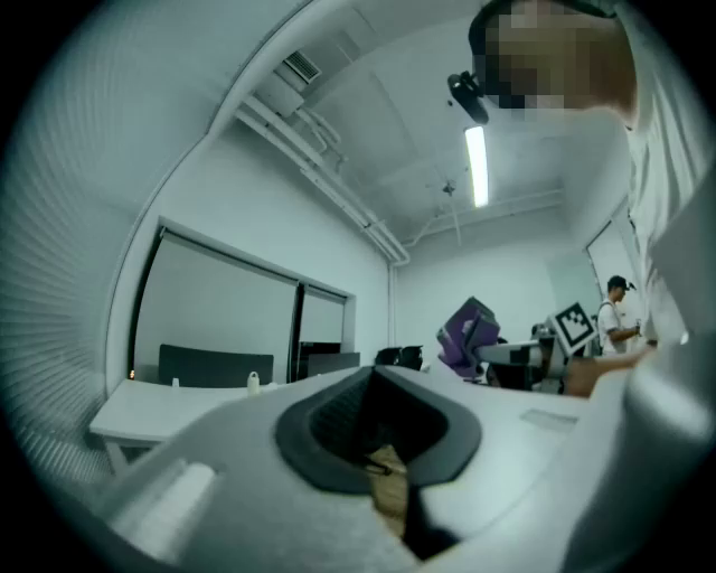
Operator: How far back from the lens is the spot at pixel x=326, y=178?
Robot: 5.7 feet
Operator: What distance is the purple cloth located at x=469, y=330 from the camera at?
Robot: 0.8 feet
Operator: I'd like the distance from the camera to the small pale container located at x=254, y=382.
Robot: 2.4 feet
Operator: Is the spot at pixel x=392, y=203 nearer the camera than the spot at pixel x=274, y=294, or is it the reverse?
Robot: the spot at pixel x=274, y=294
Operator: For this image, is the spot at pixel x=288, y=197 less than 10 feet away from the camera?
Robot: yes
